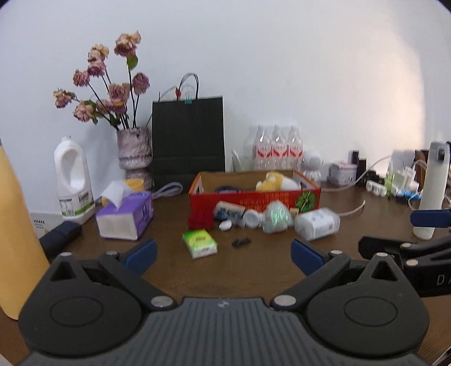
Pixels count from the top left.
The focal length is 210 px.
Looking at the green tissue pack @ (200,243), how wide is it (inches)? Approx. 2.1 inches
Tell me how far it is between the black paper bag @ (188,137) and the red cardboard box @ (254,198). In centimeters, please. Approx. 34.2 centimeters
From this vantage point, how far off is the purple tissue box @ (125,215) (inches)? Approx. 16.1 inches
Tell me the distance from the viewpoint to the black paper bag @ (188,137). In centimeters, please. Approx. 70.1 centimeters
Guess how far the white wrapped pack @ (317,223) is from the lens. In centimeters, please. Approx. 40.4 centimeters
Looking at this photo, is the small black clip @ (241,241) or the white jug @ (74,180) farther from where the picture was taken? The white jug
